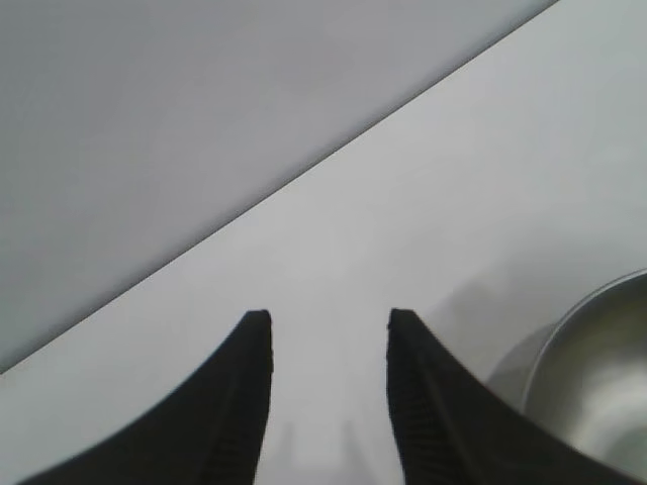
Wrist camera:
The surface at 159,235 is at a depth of fifteen inches.
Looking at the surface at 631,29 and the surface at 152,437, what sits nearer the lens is the surface at 152,437.
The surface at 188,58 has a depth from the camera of twelve inches.
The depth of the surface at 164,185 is fourteen inches.
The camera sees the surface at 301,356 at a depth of fourteen inches.
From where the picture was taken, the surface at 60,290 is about fourteen inches away.
